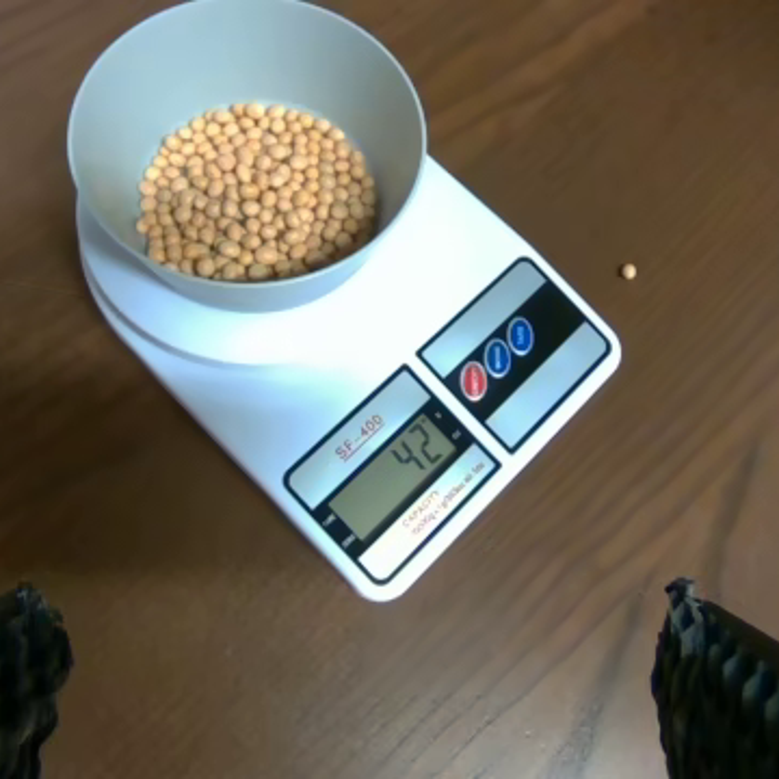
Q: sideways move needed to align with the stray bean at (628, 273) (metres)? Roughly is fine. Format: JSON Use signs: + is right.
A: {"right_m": 0.12}
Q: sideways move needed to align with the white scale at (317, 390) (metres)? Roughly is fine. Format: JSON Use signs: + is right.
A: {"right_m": -0.02}
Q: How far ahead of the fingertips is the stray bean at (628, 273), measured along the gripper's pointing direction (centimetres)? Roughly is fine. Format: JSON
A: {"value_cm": 25}
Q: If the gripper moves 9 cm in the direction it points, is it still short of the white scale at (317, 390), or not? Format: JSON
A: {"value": true}
